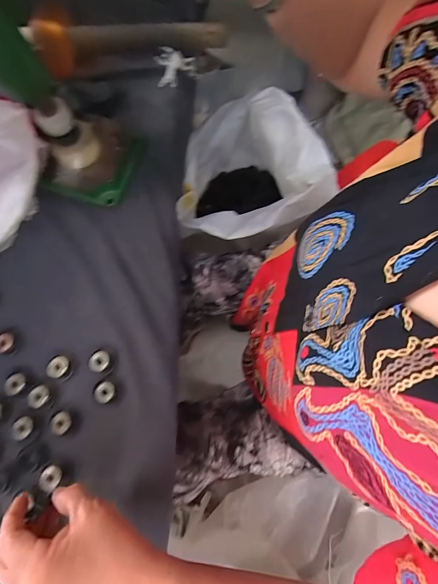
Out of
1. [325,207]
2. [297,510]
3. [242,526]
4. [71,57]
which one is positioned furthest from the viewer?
[297,510]

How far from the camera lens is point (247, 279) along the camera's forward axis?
1.581 ft

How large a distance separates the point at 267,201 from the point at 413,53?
0.456 m

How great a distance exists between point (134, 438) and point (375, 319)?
0.296 m

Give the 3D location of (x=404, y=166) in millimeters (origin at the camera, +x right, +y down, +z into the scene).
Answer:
(153, -103, 248)

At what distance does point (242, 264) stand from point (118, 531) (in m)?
0.357

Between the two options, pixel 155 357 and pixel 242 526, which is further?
pixel 242 526

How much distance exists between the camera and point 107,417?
1.190 ft

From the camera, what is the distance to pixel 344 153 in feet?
3.500

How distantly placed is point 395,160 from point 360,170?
47.3 cm

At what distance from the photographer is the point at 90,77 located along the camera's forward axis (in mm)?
449

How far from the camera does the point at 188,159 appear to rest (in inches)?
25.88

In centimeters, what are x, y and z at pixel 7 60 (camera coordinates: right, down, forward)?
(-19.1, -21.0, 27.1)

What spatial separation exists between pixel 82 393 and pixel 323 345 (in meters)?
0.284

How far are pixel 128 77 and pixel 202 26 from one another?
0.133m

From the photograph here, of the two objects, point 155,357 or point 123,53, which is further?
point 123,53

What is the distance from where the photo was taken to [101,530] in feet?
0.850

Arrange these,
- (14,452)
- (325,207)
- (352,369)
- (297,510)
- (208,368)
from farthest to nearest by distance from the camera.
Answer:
(208,368), (297,510), (14,452), (325,207), (352,369)

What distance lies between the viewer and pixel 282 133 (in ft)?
1.858

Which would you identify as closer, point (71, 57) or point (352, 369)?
point (352, 369)

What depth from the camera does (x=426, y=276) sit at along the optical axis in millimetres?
179

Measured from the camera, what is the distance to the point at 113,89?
0.443m

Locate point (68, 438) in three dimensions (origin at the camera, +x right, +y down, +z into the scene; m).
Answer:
(-0.177, 0.172, 0.360)
